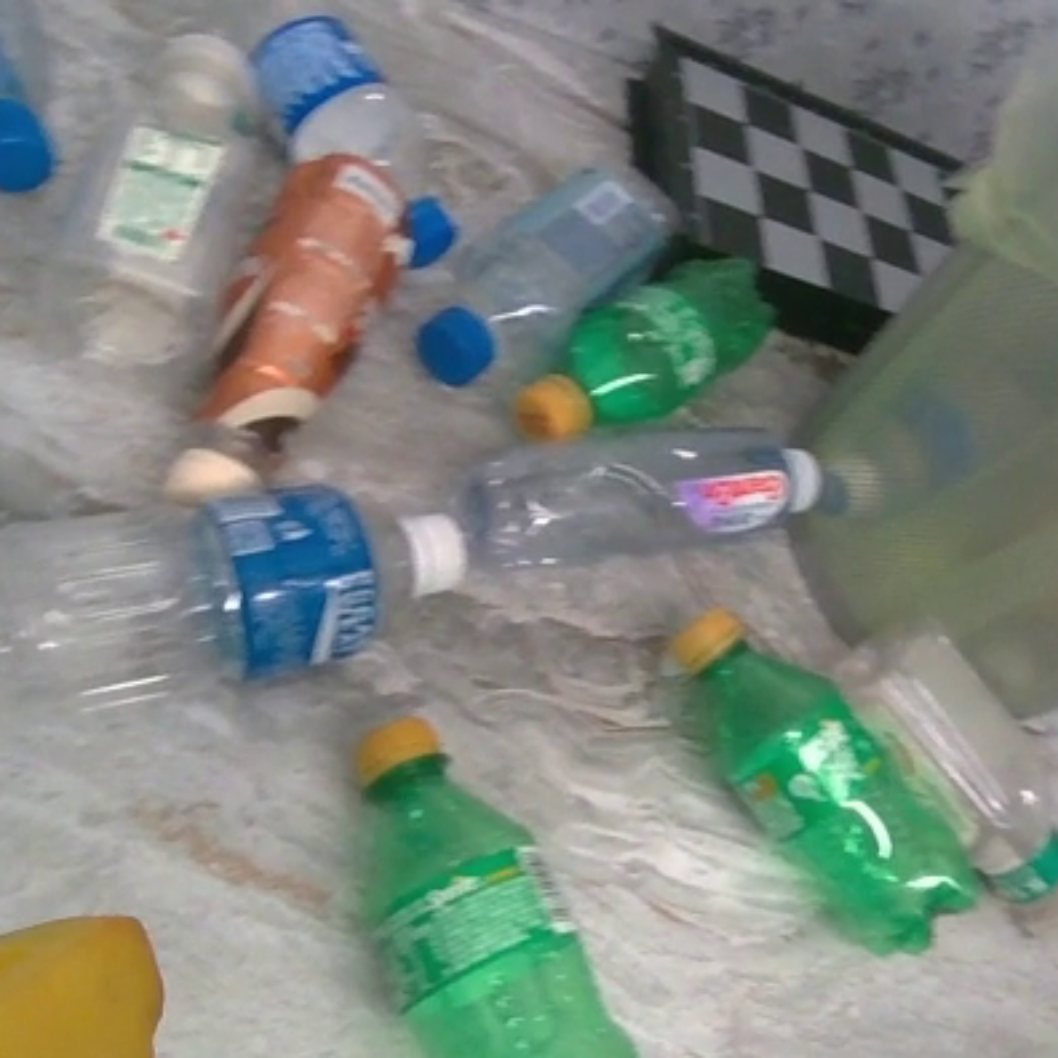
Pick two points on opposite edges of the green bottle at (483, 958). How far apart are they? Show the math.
Real span ≈ 5.8 cm
Edges: (396, 996), (570, 922)
Span in pixels = √((570 − 396)² + (996 − 922)²) = 189 px
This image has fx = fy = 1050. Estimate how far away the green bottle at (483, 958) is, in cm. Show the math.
Distance from the camera = focal length × real span / span in pixels = 1050 × 5.8 / 189 = 32.2 cm
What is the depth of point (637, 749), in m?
0.446
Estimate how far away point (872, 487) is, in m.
0.499
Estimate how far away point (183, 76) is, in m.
0.447
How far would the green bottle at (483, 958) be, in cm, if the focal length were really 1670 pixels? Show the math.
Distance from the camera = focal length × real span / span in pixels = 1670 × 5.8 / 189 = 51.2 cm
